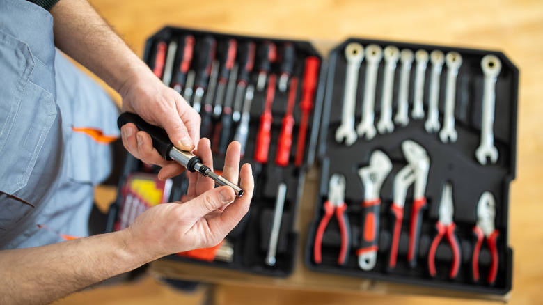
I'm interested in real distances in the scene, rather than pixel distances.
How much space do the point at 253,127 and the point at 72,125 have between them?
421 millimetres

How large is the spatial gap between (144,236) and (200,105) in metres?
0.54

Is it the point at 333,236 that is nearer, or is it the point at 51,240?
the point at 51,240

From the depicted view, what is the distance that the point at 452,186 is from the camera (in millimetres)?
906

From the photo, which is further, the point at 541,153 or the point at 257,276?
the point at 541,153

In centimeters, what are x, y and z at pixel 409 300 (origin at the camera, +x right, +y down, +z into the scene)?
(46, 50, 127)

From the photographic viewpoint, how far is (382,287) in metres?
0.89

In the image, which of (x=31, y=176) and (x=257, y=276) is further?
(x=257, y=276)

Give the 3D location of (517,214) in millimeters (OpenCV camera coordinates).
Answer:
(832, 211, 1276)

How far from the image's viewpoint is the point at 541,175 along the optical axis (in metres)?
1.30

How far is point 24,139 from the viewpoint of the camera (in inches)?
22.2

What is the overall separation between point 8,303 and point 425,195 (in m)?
0.82

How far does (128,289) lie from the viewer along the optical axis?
1377mm

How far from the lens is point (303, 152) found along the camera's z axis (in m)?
0.94

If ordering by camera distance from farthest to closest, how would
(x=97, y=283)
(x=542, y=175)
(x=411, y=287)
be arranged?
(x=542, y=175) > (x=411, y=287) > (x=97, y=283)

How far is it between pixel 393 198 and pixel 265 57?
1.59 feet

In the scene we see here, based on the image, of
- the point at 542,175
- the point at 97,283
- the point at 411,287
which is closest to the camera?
the point at 97,283

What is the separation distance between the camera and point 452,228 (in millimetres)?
875

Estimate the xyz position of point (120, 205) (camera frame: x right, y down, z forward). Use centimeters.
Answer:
(-37, 13, 92)

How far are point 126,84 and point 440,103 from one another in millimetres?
749

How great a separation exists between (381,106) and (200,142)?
0.55 m

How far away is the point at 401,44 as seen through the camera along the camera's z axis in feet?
3.26

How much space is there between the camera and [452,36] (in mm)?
1464
